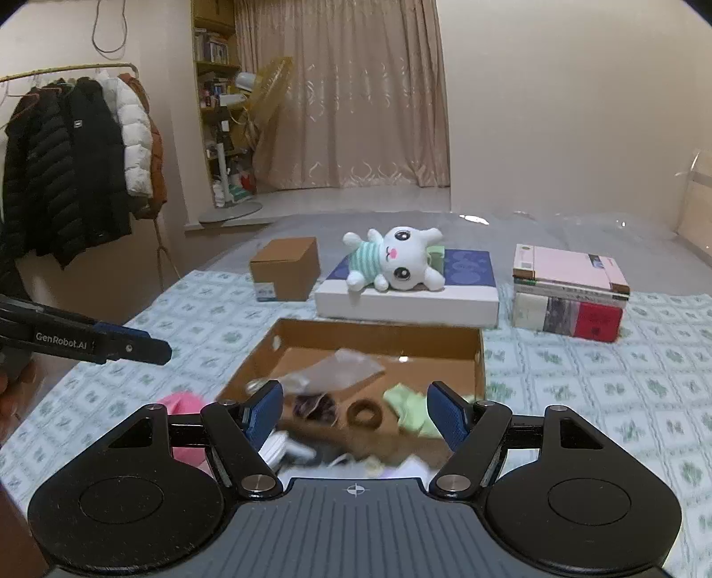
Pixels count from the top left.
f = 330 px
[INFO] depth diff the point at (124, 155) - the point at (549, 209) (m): -0.306
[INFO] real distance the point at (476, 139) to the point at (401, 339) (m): 1.095
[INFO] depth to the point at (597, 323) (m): 0.498
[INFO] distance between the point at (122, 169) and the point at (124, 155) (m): 0.059
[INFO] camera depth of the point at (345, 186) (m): 2.180
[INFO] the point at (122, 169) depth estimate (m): 0.933
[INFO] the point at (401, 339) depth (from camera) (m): 0.531
